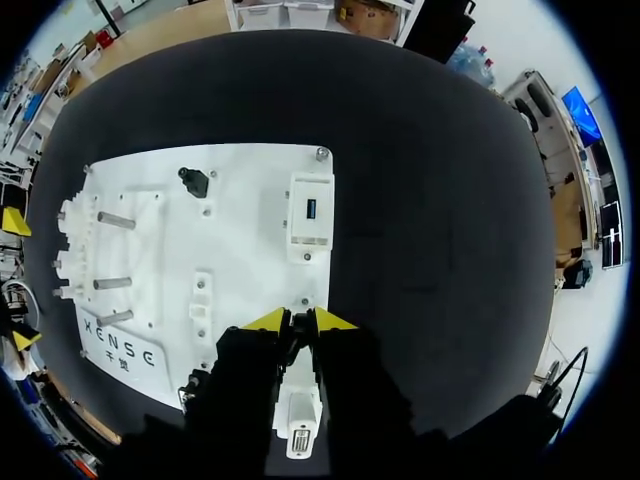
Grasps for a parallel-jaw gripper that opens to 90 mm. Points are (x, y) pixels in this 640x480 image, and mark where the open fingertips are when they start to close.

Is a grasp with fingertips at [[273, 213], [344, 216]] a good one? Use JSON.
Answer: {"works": true}

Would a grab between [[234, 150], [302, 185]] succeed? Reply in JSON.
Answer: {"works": false, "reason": "finger_hits_object"}

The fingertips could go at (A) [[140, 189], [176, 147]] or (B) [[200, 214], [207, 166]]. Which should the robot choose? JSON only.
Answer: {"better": "B", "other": "misses"}

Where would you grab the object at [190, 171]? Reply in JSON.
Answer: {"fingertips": [[184, 189], [220, 189]]}

